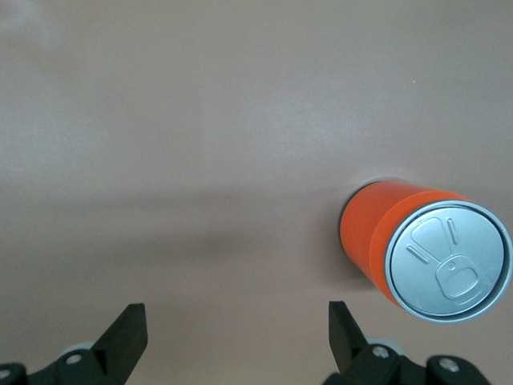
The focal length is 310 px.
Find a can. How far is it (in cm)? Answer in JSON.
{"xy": [431, 248], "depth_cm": 39.7}
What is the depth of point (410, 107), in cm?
57.2
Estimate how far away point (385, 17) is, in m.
0.551
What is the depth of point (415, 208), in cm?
40.0
